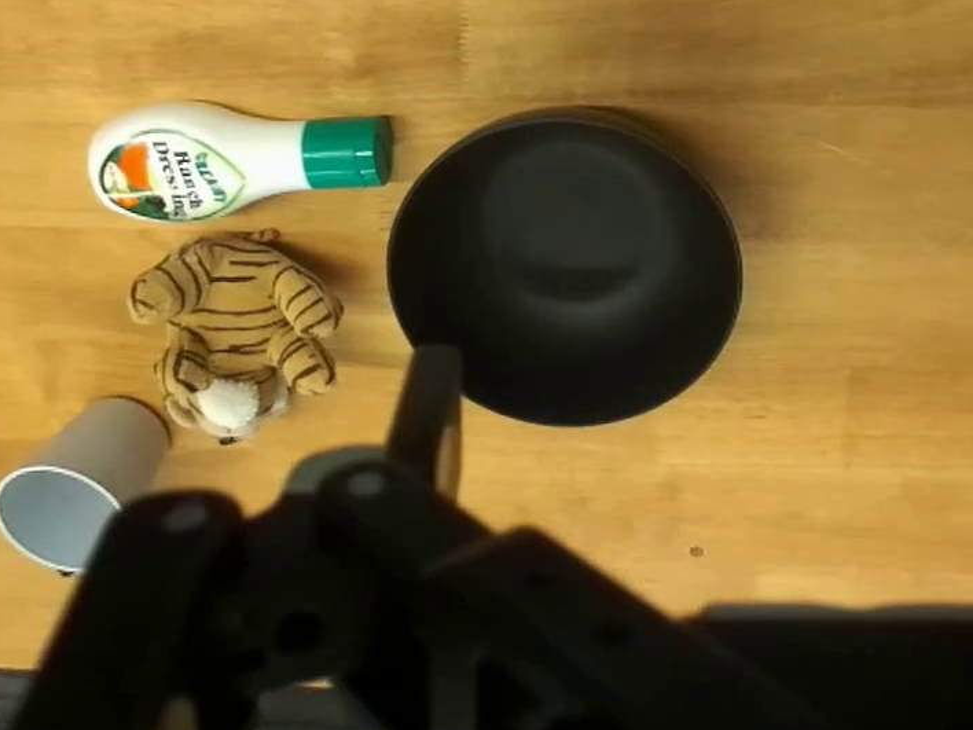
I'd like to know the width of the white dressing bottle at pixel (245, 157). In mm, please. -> 47 mm
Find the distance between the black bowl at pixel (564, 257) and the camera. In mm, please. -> 541 mm
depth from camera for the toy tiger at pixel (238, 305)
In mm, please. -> 522 mm
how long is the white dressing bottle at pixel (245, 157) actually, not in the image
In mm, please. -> 150 mm
